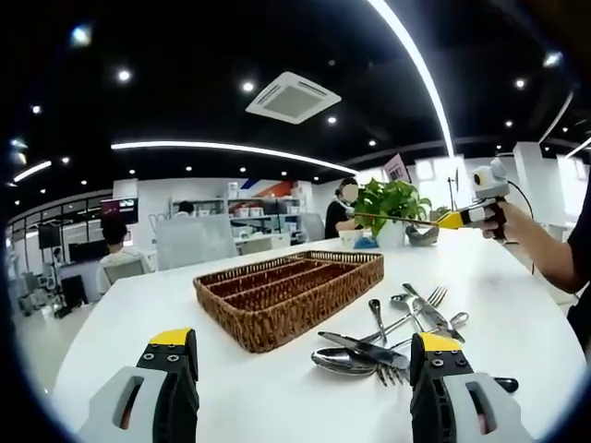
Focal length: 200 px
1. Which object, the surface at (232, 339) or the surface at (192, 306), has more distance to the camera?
surface at (192, 306)
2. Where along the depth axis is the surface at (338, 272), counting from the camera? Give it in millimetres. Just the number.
397
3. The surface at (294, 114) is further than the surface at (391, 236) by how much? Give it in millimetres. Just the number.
1487
